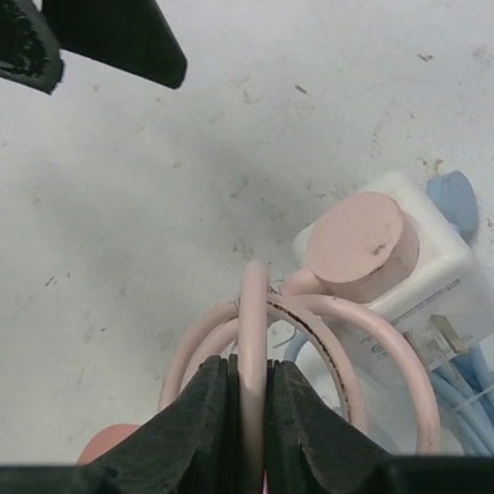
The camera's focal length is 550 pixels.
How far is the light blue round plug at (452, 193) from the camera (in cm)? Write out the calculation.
Actual size: about 3.8 cm
Edge pixels: (438, 176), (478, 223)
Size in pixels = sqrt((478 - 438)^2 + (223 - 176)^2) = 62 px
Distance = focal length * actual size / size in pixels = 550 * 3.8 / 62 = 33.7 cm
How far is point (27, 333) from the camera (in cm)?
39.8
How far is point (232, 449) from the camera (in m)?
0.12
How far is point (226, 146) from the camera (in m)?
0.41
